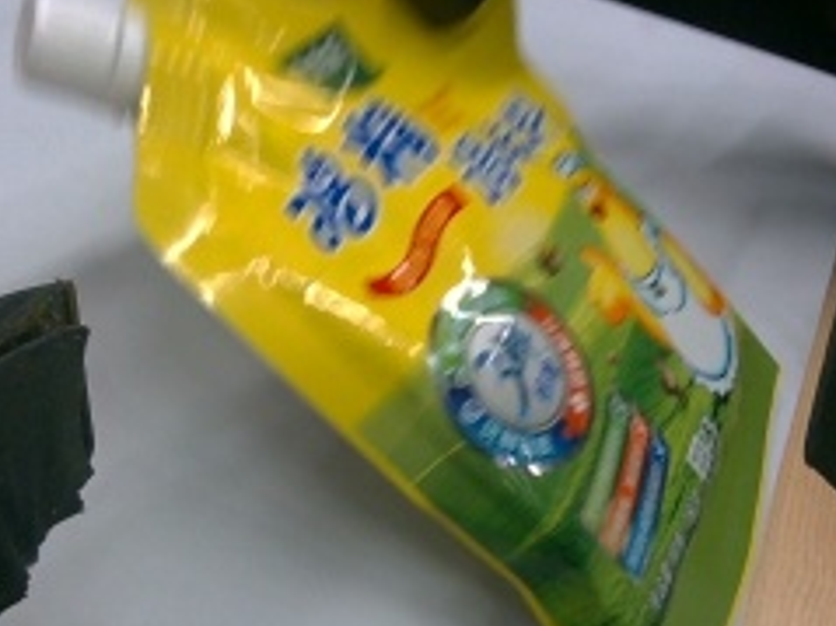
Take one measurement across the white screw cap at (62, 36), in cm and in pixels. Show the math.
Real size ≈ 2.8 cm
Edges: (18, 22), (140, 63)
Size in pixels = √((140 − 18)² + (63 − 22)²) = 129 px
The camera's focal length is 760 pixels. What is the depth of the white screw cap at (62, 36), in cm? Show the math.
Distance from the camera = focal length × real size / size in pixels = 760 × 2.8 / 129 = 16.5 cm
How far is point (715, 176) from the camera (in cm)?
35.3
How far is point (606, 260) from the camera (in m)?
0.198
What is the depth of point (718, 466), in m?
0.193
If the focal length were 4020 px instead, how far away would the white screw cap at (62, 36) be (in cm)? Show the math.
Distance from the camera = focal length × real size / size in pixels = 4020 × 2.8 / 129 = 87.3 cm
